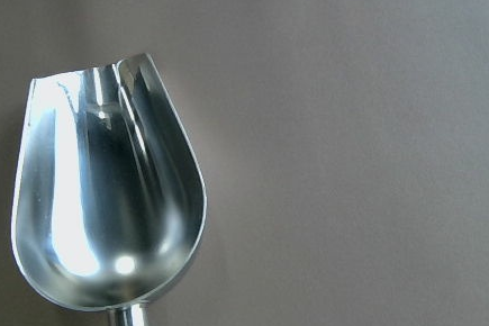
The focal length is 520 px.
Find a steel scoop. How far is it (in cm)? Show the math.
Position in the image: (109, 200)
Endpoints: (12, 228), (191, 254)
Apparent size = sqrt((191 - 12)^2 + (254 - 228)^2) = 181 px
Actual size ≈ 8.8 cm
Depth = focal length * actual size / apparent size = 520 * 8.8 / 181 = 25.3 cm
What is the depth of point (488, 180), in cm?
28.4
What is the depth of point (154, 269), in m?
0.254
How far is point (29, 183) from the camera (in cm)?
26.5
